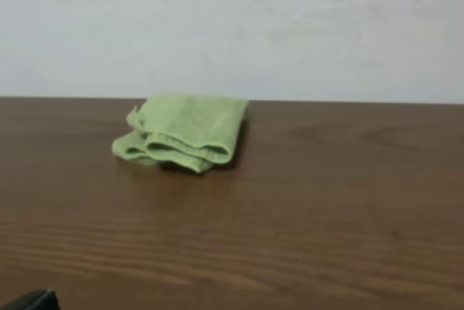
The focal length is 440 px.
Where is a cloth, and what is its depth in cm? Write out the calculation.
Location: (184, 125)
Edge pixels: (127, 121), (235, 138)
Span in pixels = sqrt((235 - 127)^2 + (138 - 121)^2) = 109 px
True span: about 12.2 cm
Depth = focal length * true span / span in pixels = 440 * 12.2 / 109 = 49.2 cm
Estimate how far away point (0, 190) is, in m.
0.46
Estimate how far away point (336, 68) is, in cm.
62.3
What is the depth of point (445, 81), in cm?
60.5
